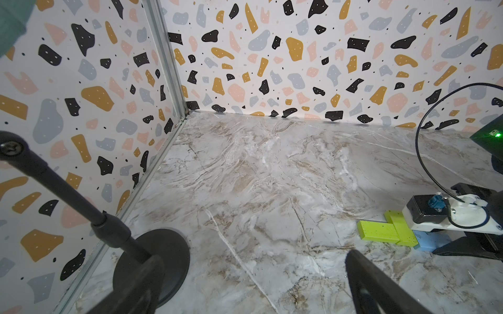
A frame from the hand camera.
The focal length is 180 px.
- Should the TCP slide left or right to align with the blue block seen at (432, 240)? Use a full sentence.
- In this image, the blue block seen at (432, 240) sits on the gripper's right.
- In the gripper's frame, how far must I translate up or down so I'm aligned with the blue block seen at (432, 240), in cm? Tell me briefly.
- It's 15.7 cm down in the gripper's frame.
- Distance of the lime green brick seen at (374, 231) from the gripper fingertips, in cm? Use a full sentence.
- The separation between the fingertips and the lime green brick seen at (374, 231) measures 31.6 cm.
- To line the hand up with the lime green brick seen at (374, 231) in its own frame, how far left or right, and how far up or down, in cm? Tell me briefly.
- It's 22.3 cm to the right and 15.2 cm down.
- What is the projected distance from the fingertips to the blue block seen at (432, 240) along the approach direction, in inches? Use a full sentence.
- Ignoring sideways offset, the blue block seen at (432, 240) is ahead of the fingertips along the gripper's axis by 5.9 in.
